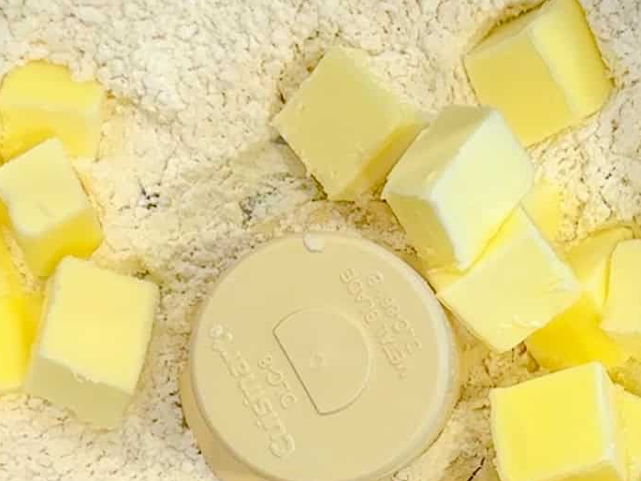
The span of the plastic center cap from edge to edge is 4.6 cm.
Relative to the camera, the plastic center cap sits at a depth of 31.6 cm.
